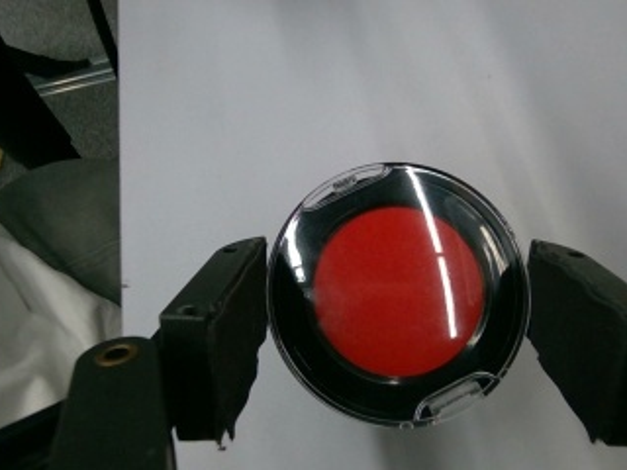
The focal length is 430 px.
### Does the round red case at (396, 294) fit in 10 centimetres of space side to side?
yes

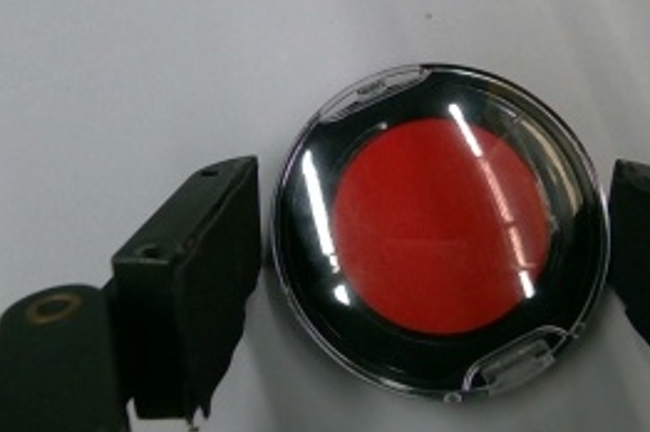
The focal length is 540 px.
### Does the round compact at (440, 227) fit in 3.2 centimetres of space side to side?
no

